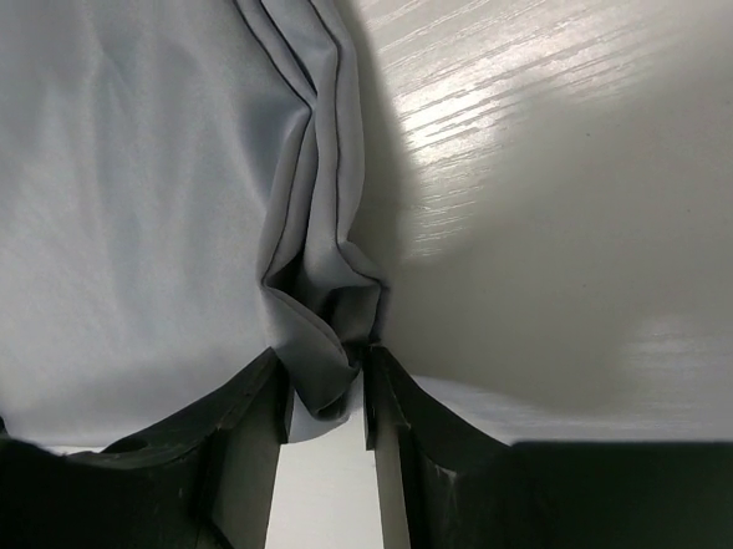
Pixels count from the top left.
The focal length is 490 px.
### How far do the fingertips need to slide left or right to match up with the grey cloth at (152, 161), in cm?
Close to 6.0 centimeters left.

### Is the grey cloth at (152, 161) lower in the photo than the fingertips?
No.

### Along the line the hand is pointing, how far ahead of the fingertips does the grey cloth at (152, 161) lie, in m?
Still 0.057 meters.

